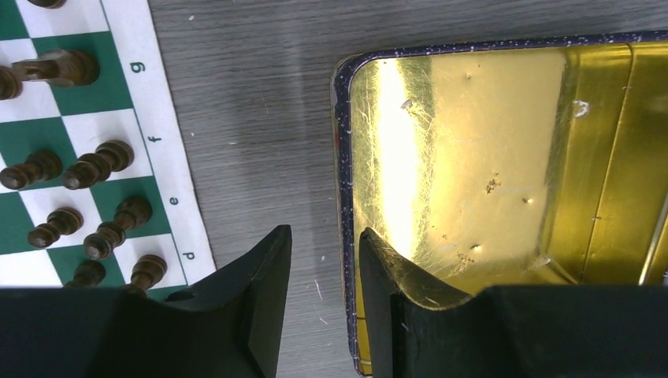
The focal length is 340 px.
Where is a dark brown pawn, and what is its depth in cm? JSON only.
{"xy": [112, 157], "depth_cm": 17.1}
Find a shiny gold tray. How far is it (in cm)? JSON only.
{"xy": [502, 137], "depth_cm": 20.0}
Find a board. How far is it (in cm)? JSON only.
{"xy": [59, 120], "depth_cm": 17.5}
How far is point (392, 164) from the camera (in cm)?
20.0
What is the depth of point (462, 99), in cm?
19.0
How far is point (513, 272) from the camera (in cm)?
23.5
